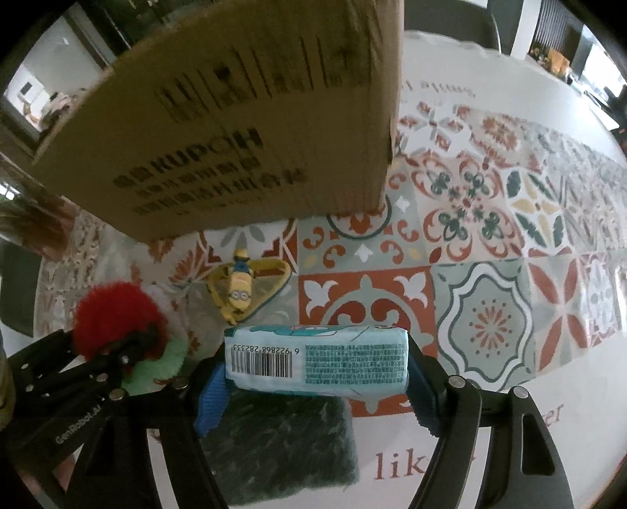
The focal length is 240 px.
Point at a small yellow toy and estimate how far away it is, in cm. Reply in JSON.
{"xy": [240, 304], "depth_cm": 14.6}
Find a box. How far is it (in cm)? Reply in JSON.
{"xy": [253, 112], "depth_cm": 8.1}
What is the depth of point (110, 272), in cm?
20.7
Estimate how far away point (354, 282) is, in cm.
16.4
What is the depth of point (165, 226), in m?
0.17
